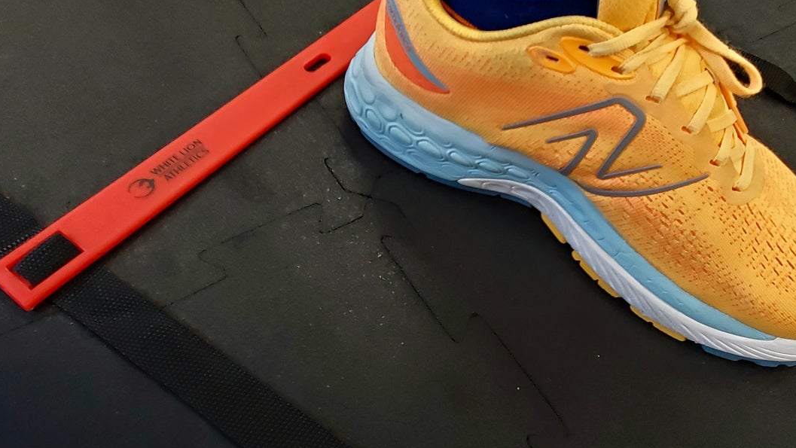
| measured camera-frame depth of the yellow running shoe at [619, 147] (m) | 0.37 |
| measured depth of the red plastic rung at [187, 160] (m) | 0.42 |
